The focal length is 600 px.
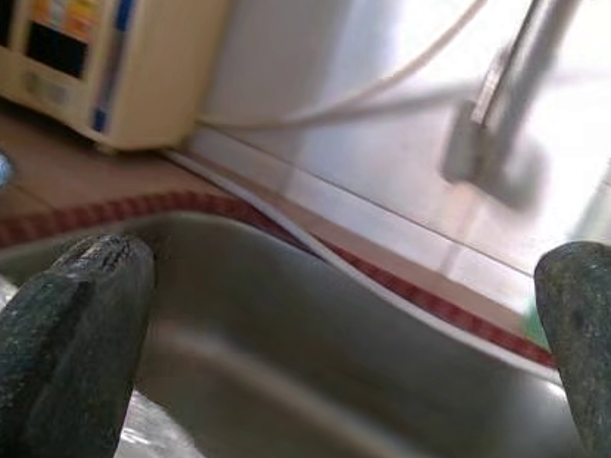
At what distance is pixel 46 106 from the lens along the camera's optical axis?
523mm

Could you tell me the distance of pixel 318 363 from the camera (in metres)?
0.543

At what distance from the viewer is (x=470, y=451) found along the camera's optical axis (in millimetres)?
502

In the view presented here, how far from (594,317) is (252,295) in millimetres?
482

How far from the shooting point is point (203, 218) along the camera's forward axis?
0.544 meters

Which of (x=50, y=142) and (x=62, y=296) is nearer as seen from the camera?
(x=62, y=296)

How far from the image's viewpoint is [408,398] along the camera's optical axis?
0.516m

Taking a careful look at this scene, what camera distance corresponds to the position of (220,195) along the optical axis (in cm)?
57.2

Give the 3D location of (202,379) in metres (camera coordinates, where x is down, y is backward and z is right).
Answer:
(0.141, -0.551, -0.098)

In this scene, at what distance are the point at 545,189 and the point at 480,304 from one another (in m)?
0.120

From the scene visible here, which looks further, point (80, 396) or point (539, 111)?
point (539, 111)

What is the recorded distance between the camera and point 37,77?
52.0 centimetres

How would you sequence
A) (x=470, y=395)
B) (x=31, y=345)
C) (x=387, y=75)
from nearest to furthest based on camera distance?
(x=31, y=345) < (x=470, y=395) < (x=387, y=75)

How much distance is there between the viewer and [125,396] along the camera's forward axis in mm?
84

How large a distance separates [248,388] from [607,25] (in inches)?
17.77

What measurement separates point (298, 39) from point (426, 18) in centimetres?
13.1

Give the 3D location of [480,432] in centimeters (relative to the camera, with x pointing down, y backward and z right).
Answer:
(16.9, -49.5, 14.6)

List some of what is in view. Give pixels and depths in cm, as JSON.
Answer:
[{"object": "sink", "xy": [304, 385], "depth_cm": 55.3}]
